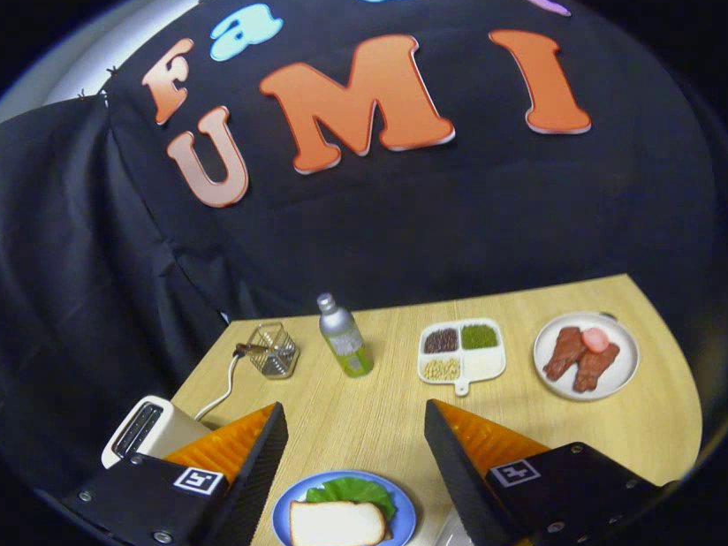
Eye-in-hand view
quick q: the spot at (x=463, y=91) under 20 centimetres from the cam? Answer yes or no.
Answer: no
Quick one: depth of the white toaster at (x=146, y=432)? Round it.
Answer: 29 centimetres
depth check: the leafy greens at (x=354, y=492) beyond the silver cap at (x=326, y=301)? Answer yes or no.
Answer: no
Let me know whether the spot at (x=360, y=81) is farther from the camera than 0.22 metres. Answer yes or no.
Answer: yes
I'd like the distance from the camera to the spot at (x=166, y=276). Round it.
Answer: 93 centimetres
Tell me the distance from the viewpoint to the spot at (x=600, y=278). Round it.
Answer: 54 centimetres
